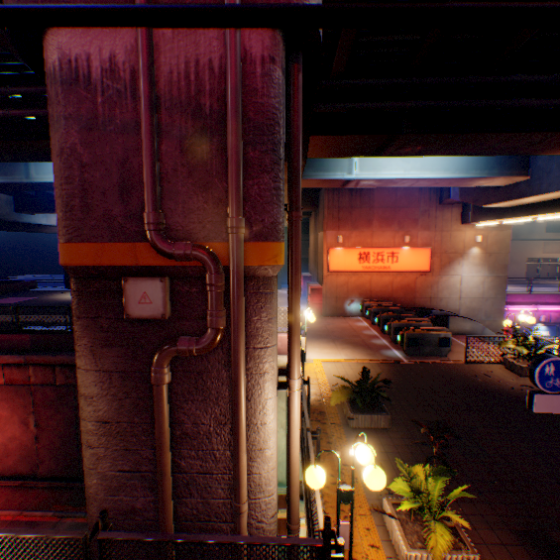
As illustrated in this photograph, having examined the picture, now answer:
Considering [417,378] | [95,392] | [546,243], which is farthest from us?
[546,243]

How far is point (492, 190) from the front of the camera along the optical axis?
15.8 meters

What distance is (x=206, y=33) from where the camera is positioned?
405 centimetres

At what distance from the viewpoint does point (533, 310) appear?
26113 millimetres

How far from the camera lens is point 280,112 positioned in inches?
169

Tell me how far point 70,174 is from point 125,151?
0.84m

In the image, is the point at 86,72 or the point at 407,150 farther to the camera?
the point at 407,150

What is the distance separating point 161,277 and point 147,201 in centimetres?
100

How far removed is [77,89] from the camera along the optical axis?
4130mm

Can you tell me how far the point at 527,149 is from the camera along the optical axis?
9.54 metres

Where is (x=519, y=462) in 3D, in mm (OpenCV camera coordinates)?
(5395, 4111, 7299)

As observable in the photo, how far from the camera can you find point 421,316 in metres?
19.5

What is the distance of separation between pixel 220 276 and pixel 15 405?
1643 centimetres

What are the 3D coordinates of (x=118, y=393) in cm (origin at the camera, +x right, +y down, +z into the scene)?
(-241, 170, 464)

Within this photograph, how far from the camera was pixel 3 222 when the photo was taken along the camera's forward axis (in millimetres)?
25243

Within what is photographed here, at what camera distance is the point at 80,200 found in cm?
429

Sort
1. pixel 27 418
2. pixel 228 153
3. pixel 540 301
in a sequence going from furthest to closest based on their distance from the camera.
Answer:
pixel 540 301 → pixel 27 418 → pixel 228 153

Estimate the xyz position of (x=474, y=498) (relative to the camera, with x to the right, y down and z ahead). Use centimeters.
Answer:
(375, 422, 624)

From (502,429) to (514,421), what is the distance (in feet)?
2.41

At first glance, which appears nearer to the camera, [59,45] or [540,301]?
[59,45]

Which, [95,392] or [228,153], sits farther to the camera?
[95,392]

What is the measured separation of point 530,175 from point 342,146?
9582 mm

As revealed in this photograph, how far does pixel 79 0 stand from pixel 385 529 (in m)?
9.08
